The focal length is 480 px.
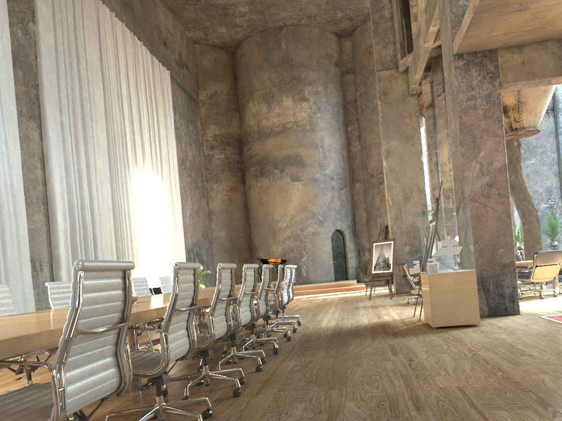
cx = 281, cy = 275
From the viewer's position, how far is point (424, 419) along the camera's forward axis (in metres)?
2.75

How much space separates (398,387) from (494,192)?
15.1ft

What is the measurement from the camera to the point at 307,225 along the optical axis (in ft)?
68.5

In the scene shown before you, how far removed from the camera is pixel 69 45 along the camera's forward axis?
37.0 feet

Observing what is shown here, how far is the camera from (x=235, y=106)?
22893mm

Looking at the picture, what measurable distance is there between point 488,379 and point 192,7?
19654mm

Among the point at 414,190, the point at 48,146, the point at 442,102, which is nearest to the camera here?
the point at 48,146

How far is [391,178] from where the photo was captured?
14.0 meters

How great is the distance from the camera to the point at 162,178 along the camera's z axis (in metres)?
16.2

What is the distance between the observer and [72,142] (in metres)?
11.0

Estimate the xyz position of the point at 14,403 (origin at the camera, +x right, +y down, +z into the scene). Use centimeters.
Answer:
(-111, 53, 200)

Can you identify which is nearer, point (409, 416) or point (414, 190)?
point (409, 416)

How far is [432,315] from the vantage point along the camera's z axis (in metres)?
6.25

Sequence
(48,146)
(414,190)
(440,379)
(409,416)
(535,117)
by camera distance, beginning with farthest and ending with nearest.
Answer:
1. (414,190)
2. (535,117)
3. (48,146)
4. (440,379)
5. (409,416)

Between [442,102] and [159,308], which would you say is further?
[442,102]

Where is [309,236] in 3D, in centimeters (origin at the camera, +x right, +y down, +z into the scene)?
(125, -170, 2089)

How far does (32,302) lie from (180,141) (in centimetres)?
1113

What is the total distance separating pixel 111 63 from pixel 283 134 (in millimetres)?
9023

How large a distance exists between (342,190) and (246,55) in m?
7.49

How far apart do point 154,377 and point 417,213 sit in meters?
12.3

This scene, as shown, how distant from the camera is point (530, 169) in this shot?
12.9 m

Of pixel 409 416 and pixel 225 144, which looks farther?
pixel 225 144

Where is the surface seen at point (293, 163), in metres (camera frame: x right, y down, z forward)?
(0.53, -4.88, 20.88)
